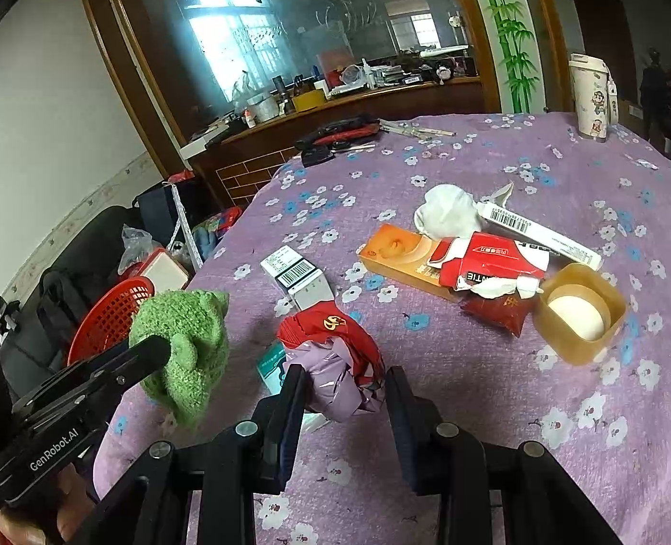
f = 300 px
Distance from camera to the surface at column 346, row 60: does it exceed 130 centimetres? No
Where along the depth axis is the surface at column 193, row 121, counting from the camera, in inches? Around 44.6 inches
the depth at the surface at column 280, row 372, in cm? Around 20.8 centimetres
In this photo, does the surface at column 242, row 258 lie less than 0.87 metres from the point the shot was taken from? Yes
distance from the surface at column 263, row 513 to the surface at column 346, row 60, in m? Around 1.144 metres
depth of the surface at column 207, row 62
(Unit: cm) Around 98.9 centimetres
